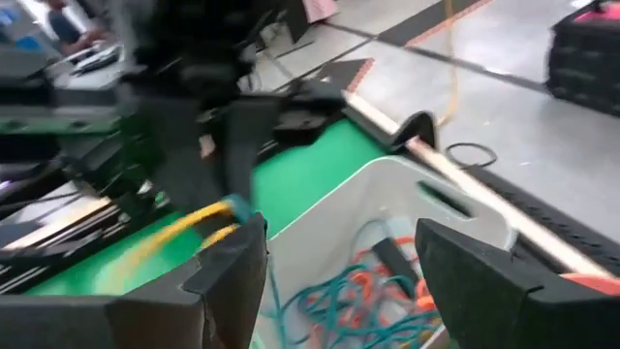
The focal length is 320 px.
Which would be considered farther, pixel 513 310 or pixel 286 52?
pixel 286 52

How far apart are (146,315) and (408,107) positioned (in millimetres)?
2106

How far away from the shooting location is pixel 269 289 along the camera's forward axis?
11.57 inches

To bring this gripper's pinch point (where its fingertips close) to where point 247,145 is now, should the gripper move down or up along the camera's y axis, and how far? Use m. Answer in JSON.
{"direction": "up", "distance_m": 0.034}

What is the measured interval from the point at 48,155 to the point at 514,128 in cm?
181.7

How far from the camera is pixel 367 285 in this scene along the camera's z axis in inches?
11.31

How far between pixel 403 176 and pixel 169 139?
22.0 centimetres

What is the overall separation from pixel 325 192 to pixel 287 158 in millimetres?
111

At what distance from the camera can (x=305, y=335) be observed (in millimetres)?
279

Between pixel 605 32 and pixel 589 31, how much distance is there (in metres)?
0.059

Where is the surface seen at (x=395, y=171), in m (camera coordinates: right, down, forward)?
(0.079, -0.005, 0.302)

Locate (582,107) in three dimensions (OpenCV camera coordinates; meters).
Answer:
(1.299, -0.335, 1.494)

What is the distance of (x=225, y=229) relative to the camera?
5.32 inches

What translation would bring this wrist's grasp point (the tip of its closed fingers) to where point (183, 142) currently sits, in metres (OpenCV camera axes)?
(-0.069, -0.034, 0.029)

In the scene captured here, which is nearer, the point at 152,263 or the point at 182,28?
the point at 182,28

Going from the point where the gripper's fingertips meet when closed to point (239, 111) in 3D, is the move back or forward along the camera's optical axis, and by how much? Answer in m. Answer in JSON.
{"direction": "forward", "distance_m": 0.041}

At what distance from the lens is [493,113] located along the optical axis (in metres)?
1.680

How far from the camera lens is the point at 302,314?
29.4 centimetres

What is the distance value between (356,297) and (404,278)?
0.047m

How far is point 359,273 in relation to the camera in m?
0.296

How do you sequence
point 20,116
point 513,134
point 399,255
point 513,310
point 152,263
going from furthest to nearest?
point 513,134, point 152,263, point 399,255, point 20,116, point 513,310

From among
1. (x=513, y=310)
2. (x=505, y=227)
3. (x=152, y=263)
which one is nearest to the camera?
(x=513, y=310)

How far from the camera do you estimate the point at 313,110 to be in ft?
0.667

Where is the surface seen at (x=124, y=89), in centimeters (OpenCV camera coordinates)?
(-8.3, -3.8, 13.6)

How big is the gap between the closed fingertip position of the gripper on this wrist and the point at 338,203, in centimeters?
20.1

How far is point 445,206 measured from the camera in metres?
0.287

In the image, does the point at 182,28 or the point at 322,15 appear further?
the point at 322,15
